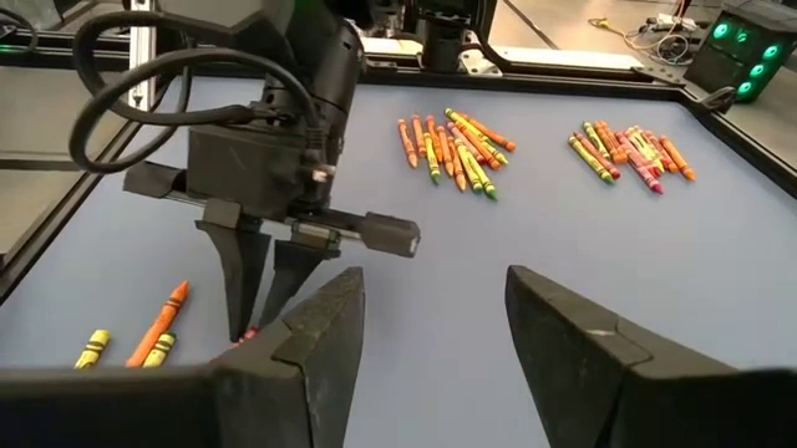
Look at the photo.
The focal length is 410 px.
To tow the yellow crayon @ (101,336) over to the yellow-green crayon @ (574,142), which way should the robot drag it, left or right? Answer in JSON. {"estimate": "right"}
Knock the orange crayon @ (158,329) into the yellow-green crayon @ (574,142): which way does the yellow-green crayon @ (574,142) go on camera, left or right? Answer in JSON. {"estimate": "right"}
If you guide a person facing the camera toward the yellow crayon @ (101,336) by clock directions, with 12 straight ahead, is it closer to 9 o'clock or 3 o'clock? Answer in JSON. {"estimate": "3 o'clock"}
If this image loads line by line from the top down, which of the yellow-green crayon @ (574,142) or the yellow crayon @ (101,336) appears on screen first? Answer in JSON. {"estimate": "the yellow-green crayon"}
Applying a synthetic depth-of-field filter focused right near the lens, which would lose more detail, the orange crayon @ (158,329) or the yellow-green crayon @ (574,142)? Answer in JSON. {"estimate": "the yellow-green crayon"}
